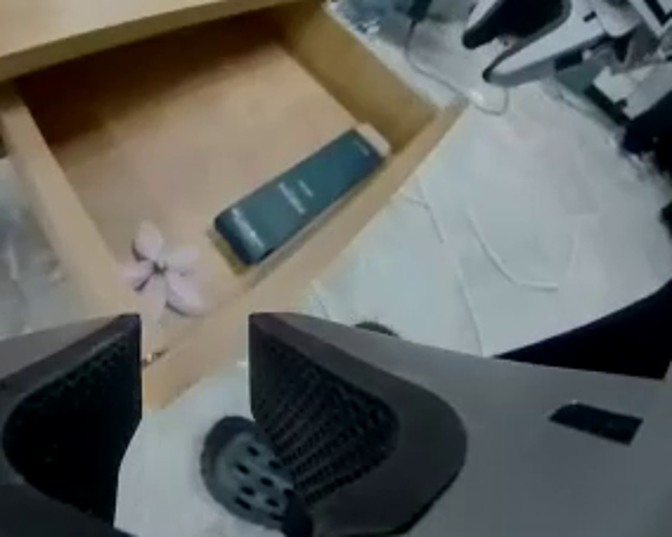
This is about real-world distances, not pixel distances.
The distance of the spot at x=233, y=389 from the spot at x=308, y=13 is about 514 mm.
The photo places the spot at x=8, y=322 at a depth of 396 mm.
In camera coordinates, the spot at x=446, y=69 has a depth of 1341 mm.
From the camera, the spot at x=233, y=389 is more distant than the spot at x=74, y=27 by 418 mm.
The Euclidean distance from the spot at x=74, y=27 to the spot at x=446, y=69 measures 1499 mm.
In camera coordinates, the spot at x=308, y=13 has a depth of 328 mm.
